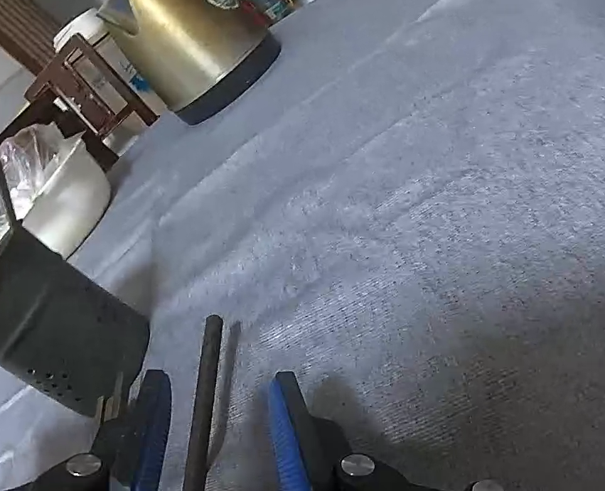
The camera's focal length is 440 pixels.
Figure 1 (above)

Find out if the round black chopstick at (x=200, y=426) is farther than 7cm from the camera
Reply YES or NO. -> YES
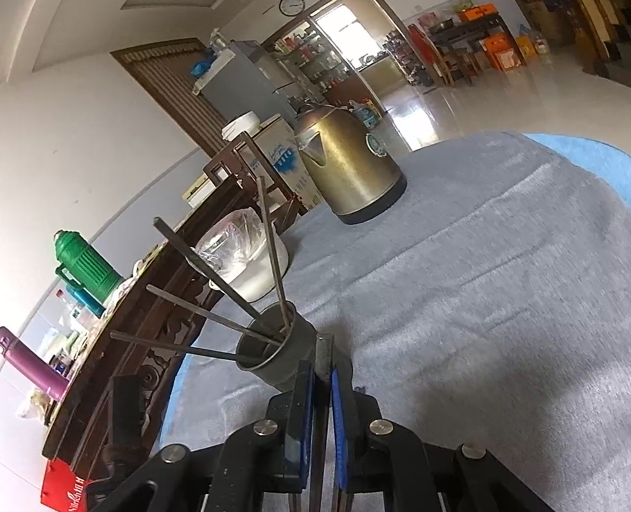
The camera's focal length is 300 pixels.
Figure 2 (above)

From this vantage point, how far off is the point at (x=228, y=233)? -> 53.0cm
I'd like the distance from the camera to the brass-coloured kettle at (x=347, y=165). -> 49.2cm
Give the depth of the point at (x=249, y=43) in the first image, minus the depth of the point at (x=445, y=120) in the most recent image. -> -196.5cm
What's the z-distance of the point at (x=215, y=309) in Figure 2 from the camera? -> 70.3cm
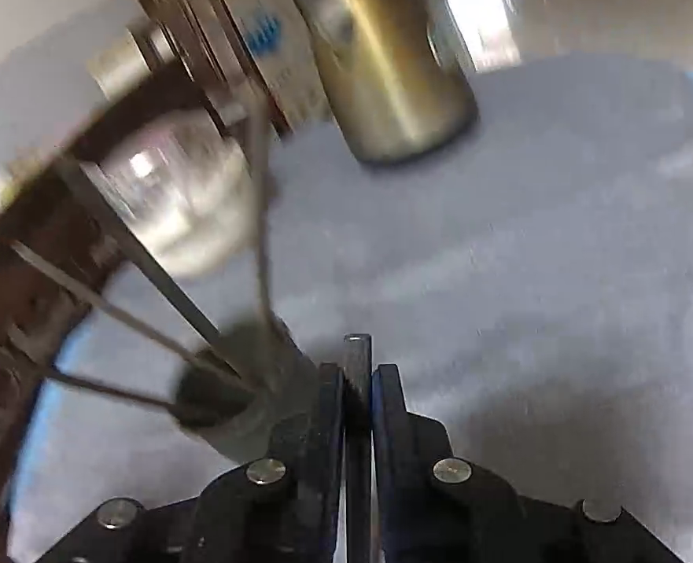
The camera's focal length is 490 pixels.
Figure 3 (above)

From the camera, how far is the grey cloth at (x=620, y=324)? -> 26.3cm
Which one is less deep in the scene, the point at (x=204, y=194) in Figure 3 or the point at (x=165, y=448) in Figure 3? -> The point at (x=165, y=448) in Figure 3
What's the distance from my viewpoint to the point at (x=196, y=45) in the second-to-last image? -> 296.1cm
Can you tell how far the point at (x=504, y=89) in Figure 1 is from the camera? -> 19.1cm
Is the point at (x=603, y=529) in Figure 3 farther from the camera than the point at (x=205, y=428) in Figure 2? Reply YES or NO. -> NO
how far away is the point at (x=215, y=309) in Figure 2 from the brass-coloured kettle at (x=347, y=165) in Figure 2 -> 46.5cm
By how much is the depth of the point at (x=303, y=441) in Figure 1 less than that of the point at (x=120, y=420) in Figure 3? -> 33.6cm
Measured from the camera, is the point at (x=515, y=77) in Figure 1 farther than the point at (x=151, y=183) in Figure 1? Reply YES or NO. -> NO
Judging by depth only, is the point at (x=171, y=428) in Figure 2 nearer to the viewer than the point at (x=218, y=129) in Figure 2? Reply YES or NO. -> YES
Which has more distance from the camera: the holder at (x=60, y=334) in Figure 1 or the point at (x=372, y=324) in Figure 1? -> The holder at (x=60, y=334) in Figure 1
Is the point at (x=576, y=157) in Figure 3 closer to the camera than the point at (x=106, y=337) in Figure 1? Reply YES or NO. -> NO
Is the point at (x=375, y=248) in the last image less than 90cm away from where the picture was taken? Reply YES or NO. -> YES
